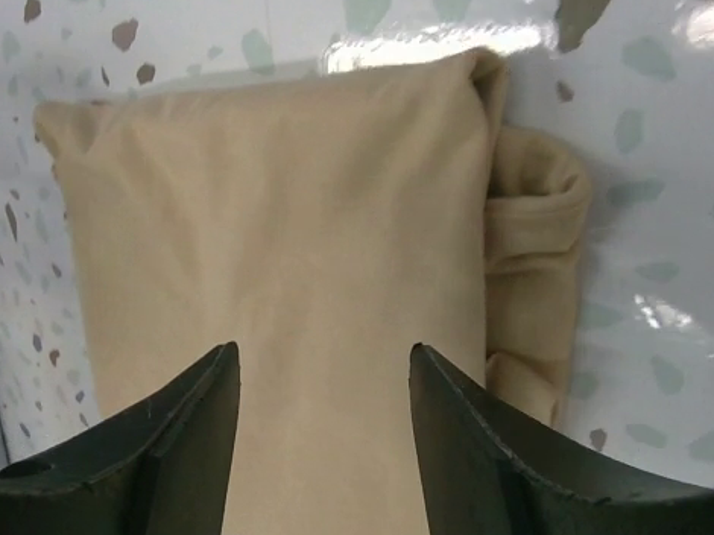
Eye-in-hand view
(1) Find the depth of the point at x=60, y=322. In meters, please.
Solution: About 0.384 meters.
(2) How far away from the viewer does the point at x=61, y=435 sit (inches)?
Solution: About 17.3 inches.
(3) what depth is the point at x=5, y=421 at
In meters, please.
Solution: About 0.499 meters.
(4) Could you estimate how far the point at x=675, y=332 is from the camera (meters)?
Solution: About 0.171 meters.
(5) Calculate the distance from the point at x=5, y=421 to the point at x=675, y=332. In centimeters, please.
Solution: About 52.8 centimeters.
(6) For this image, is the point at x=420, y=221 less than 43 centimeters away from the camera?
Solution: Yes.
